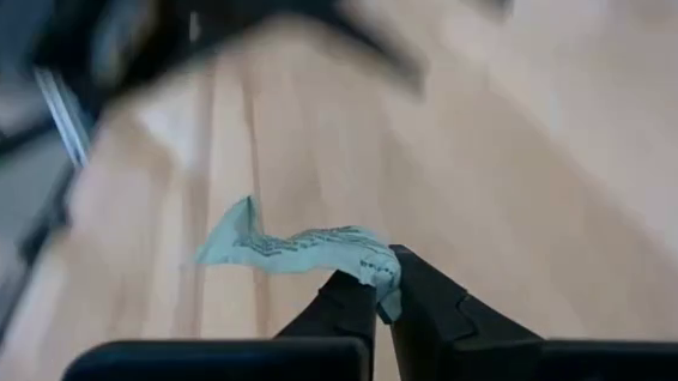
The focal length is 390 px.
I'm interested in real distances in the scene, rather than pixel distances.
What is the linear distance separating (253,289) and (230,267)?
30 mm

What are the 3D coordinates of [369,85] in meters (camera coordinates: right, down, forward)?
(0.027, -0.092, 0.340)

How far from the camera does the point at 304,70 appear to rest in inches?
16.07

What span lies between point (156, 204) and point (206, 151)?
0.222ft

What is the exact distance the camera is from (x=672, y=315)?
146mm

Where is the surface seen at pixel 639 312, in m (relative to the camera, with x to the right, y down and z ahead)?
(0.119, 0.048, 0.151)

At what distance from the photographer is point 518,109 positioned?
0.818 ft

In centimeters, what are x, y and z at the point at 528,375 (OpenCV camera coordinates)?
(1.9, 1.8, 3.8)

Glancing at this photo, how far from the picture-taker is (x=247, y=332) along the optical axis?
0.219 m

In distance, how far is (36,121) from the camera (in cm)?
58.5

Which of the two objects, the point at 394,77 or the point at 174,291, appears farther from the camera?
the point at 394,77

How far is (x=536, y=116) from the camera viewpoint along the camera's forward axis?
0.240 metres

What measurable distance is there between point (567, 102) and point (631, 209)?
3.40 inches

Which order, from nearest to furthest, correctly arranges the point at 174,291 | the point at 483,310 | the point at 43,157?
the point at 483,310, the point at 174,291, the point at 43,157

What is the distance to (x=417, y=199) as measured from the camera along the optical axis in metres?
0.234

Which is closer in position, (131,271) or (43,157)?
(131,271)

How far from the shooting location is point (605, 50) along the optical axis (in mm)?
254

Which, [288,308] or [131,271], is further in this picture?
[131,271]

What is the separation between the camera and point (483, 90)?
276 millimetres

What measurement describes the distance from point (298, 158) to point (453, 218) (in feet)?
0.459

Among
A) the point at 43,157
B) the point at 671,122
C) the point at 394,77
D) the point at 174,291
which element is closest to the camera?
the point at 671,122

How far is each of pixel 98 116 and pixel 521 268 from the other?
563 millimetres

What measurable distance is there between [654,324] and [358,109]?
236 millimetres
